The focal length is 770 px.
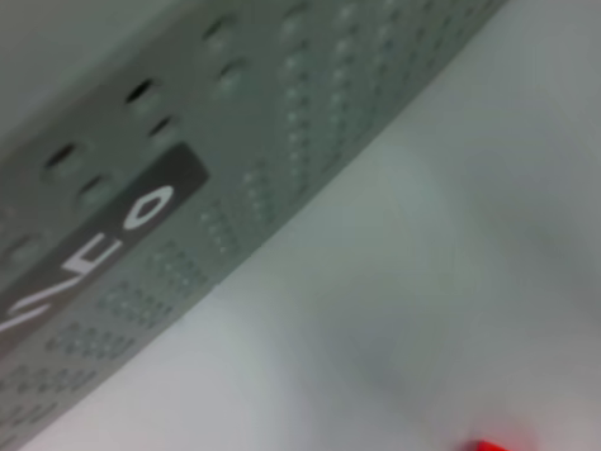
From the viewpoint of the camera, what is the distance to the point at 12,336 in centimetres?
10.6

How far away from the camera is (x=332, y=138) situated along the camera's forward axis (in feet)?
0.51

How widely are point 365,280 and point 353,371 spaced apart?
24mm

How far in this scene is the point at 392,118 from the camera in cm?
19.5

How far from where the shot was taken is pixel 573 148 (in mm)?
209

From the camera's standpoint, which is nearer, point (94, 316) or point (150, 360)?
point (94, 316)

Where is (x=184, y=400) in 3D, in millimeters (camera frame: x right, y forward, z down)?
(-30, 198, 45)

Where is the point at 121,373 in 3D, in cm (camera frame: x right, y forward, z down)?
(-4.6, 19.9, 3.8)

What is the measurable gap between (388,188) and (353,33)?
0.320ft

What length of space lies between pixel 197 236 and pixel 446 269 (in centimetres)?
8.9

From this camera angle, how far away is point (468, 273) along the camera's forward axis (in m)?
0.20

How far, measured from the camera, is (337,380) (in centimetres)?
19.9

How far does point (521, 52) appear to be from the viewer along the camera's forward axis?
214 mm

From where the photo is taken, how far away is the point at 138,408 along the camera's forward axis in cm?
19.8

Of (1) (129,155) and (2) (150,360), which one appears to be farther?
(2) (150,360)

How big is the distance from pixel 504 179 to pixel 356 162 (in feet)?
0.13

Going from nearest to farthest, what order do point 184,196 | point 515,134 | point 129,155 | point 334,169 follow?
point 129,155 < point 184,196 < point 334,169 < point 515,134

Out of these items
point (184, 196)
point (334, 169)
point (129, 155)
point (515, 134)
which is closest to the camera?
point (129, 155)

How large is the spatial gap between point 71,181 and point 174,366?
0.414ft

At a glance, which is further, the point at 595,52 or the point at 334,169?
the point at 595,52

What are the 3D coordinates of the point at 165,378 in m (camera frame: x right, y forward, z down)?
(-0.035, 0.199, 0.039)

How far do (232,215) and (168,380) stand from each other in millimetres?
73

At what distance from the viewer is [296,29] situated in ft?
0.31
